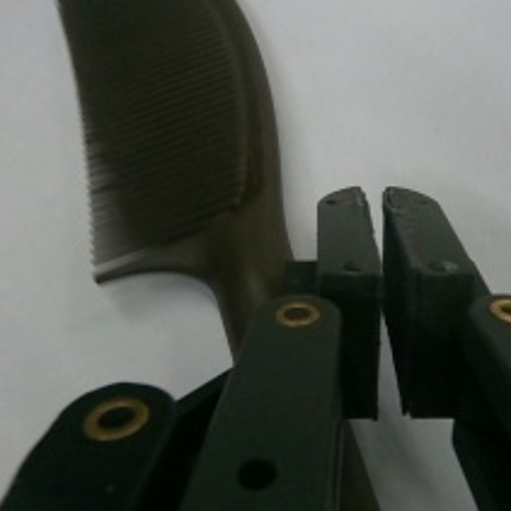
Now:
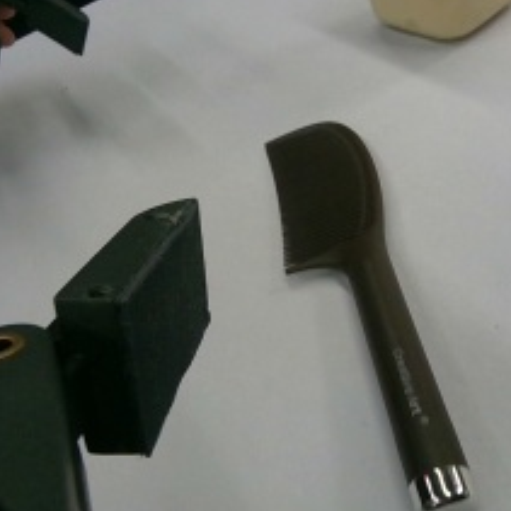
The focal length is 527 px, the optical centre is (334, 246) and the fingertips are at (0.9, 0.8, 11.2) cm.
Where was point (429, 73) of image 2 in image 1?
out of view
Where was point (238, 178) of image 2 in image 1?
[17, 69]
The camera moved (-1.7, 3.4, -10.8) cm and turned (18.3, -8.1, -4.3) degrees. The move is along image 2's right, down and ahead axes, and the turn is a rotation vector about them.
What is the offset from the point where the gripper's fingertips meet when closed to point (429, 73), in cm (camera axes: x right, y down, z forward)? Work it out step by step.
Match in image 1: out of view, so can't triangulate
Depth by eye: about 31.2 cm
Right of the camera = (x - centre x) * depth / focal length = (429 - 334) * 31.2 / 527 = 5.6 cm
Down from the camera = (y - centre y) * depth / focal length = (73 - 246) * 31.2 / 527 = -10.2 cm
Offset = (right, down, depth) - fingertips = (5.6, -10.2, 31.2) - (0.9, 0.8, 11.2) = (4.7, -11.0, 20.0) cm
Would closing now pinch that exact spot? no
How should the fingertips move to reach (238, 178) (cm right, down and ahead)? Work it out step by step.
Match in image 1: (17, 69)
Lens distortion: small
Without the rotation = (17, 69) rotated by (-18.3, 8.1, 4.3) degrees = (132, 232)
Parallax in x = 132 - 238 = -106 px
Pixels from centre = 132 - 334 = -202 px
Depth = (focal length * move right - pixels from centre * move ahead) / parallax = (527 * (-1.7) - (-202) * (-10.8)) / (-106) = (-895.9 - 2181.6) / (-106) = -3077.5 / (-106) = 29.0 cm
Right of the camera = (x - centre x) * depth / focal length = (238 - 334) * 29.0 / 527 = -5.3 cm
Down from the camera = (y - centre y) * depth / focal length = (178 - 246) * 29.0 / 527 = -3.7 cm
Offset = (right, down, depth) - fingertips = (-5.3, -3.7, 29.0) - (0.9, 0.8, 11.2) = (-6.2, -4.5, 17.8) cm
Would closing now pinch that exact spot? no
